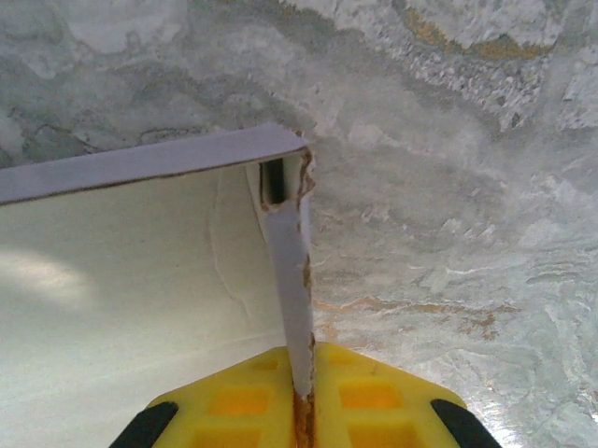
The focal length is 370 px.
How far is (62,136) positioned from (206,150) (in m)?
0.032

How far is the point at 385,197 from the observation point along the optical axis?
95mm

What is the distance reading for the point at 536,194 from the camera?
0.327ft

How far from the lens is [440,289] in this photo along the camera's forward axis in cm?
11.0

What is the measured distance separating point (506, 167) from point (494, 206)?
0.037 ft

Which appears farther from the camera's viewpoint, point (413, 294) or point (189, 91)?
point (413, 294)

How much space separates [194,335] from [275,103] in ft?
0.233

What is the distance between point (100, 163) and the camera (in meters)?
0.081

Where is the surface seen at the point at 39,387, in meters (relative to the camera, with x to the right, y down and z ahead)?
(-0.079, 0.049, 0.109)

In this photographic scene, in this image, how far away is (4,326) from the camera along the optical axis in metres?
0.096

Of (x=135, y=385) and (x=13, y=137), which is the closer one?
(x=13, y=137)

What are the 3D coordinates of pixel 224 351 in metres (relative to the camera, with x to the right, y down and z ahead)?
(-0.023, 0.039, 0.113)

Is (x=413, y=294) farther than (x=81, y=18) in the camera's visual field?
Yes

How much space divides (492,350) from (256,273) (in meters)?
0.086

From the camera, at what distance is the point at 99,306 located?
0.099m

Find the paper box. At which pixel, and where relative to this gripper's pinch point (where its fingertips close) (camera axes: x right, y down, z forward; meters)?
[121, 307], offset (-0.050, -0.012, 0.007)

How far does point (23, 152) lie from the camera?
0.080 m

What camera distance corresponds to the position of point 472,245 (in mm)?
104
